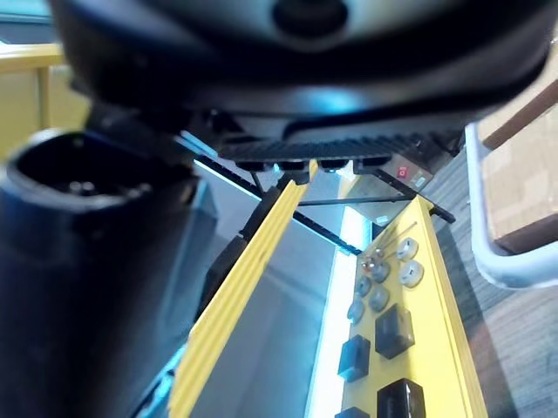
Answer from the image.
- Depth of point (411, 145) from the viewer?
- 6 cm
- Compared with point (445, 89), is point (383, 279) closer to the camera?
- no
- Checking: how far is point (353, 112) from my camera right now?
- 5 cm
- depth from camera for point (282, 145)
- 7 cm
- Camera distance of point (411, 251)?
- 93 cm
- What's the depth of point (358, 32) in this frame?
- 4 cm
- how far apart point (411, 145) and point (358, 32)
- 3 cm
